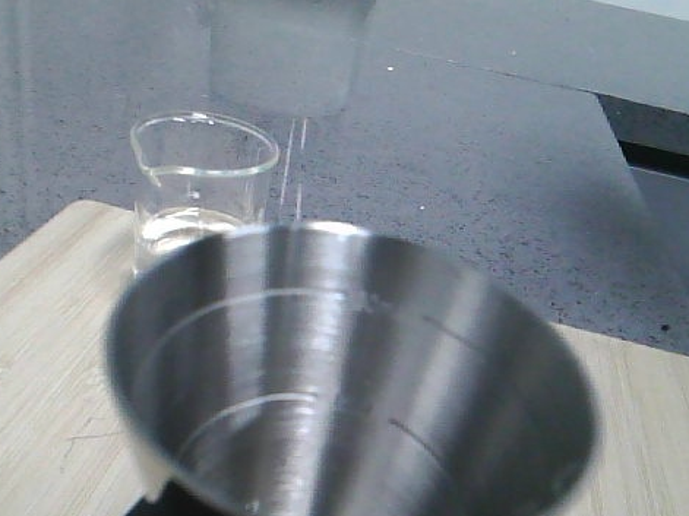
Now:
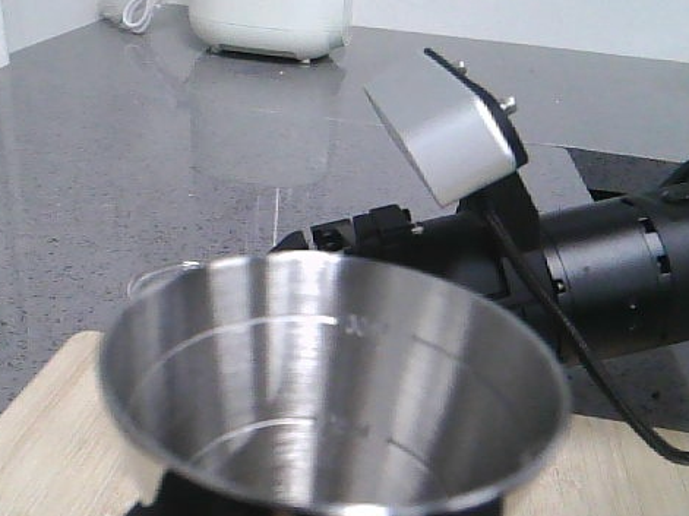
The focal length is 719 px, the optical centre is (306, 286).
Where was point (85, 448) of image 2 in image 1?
[76, 307]
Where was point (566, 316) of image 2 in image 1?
moved
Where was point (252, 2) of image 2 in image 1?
out of view
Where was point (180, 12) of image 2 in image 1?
out of view
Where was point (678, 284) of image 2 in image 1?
moved
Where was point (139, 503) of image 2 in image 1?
on the gripper
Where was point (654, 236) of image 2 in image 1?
moved
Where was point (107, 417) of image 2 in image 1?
[101, 282]
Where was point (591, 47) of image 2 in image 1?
[631, 3]
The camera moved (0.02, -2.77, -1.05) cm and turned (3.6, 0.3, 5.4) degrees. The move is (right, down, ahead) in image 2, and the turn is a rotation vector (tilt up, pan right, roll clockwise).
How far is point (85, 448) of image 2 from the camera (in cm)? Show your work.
In image 1: (76, 307)
Lens distortion: small
Without the rotation = (76, 307) rotated by (-3.6, -0.3, -5.4) degrees = (76, 374)
Disparity in y = 374 - 448 = -74 px
Pixels from centre = 374 - 286 = 88 px
Depth = (focal length × move down - pixels from centre × move ahead) / disparity = (719 × (-2.77) - 88 × (-1.05)) / (-74) = (-1991.63 - (-92.4)) / (-74) = -1899.23 / (-74) = 25.7 cm
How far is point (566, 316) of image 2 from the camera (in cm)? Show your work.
In image 1: it moved, so can't triangulate
Depth ≈ 24.7 cm
